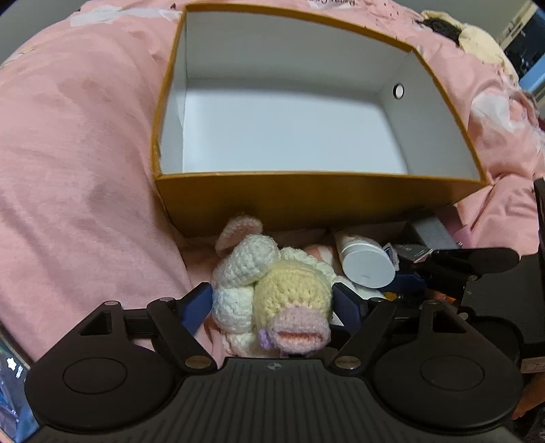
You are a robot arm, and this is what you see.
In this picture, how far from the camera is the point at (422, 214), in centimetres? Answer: about 23.0 centimetres
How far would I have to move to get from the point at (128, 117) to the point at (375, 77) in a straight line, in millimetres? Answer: about 333 millimetres
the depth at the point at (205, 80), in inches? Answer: about 11.1 inches
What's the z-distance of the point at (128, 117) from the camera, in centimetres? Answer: about 15.0 centimetres
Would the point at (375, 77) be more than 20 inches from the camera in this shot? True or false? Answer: false
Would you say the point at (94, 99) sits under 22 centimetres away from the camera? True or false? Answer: true
